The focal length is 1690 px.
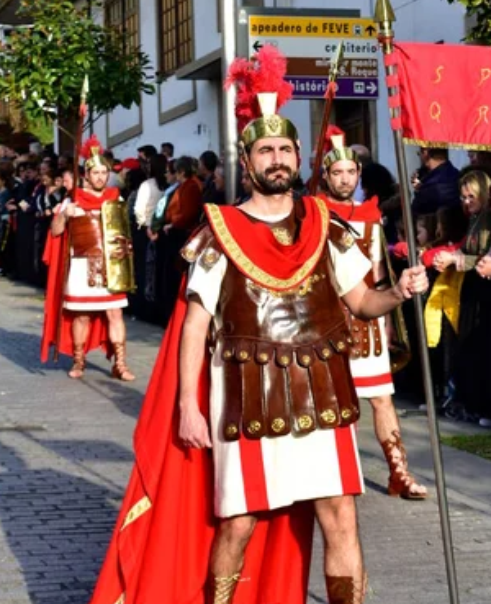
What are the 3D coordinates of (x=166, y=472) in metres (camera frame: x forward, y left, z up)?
(5.79, 0.27, -0.58)

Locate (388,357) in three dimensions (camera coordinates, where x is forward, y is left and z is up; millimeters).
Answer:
(9176, -779, -303)

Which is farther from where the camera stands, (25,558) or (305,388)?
(25,558)

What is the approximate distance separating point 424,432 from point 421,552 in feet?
11.5

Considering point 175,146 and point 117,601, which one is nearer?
point 117,601

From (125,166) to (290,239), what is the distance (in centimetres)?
1624

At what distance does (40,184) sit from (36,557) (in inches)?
743

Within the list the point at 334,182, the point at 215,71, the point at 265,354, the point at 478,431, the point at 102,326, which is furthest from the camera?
the point at 215,71

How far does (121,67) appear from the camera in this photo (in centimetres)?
2503

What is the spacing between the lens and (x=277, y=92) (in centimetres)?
566

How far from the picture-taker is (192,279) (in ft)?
18.2

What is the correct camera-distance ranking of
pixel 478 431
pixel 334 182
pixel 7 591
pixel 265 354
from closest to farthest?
1. pixel 265 354
2. pixel 7 591
3. pixel 334 182
4. pixel 478 431

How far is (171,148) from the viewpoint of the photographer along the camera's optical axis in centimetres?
2133

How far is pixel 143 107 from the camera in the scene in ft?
91.0

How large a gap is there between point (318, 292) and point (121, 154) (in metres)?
24.3

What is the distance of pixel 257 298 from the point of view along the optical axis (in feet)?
17.9

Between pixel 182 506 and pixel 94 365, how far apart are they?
1020 centimetres

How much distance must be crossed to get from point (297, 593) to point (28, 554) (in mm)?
2181

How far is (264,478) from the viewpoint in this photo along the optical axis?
218 inches

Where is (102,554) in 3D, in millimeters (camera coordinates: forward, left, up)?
(7709, 654, -1150)

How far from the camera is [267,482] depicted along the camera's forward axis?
18.1 ft

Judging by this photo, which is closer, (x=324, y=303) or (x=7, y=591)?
(x=324, y=303)

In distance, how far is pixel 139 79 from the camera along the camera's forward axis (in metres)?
25.3
